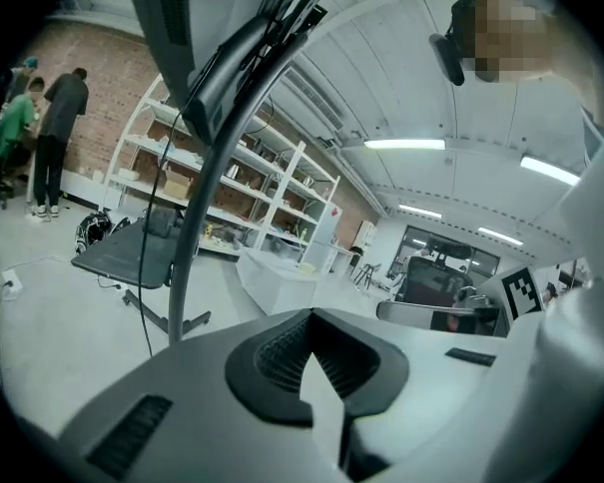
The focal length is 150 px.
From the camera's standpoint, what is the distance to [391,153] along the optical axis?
7.946 feet

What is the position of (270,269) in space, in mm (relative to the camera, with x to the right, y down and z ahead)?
(-282, 251, 1304)

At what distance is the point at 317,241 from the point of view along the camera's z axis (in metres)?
2.966

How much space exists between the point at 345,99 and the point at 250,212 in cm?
238.4

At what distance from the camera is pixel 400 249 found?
504.6 centimetres

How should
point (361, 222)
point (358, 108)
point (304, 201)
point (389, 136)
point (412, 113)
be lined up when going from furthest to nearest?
point (361, 222) → point (304, 201) → point (389, 136) → point (358, 108) → point (412, 113)

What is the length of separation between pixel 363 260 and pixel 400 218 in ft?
7.352

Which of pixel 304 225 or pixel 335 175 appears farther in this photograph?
pixel 335 175

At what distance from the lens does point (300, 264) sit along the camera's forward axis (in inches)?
107.15

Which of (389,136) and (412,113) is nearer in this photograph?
(412,113)

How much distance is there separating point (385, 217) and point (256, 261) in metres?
5.446

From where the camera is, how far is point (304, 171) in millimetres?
2769

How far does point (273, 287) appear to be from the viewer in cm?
121.5

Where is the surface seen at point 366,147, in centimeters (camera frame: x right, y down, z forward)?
(120.6, -178.0, 239.1)

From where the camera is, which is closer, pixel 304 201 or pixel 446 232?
pixel 304 201

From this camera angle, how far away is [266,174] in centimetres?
239.1

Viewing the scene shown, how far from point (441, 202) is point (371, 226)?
7.837ft

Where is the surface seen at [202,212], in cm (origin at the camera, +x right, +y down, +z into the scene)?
(-26.7, -7.7, 35.9)

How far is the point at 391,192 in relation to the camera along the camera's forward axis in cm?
375.7

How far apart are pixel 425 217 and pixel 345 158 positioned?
3.700 m

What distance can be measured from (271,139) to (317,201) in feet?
4.685

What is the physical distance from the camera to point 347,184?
3.853 meters

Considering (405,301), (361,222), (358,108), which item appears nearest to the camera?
(405,301)
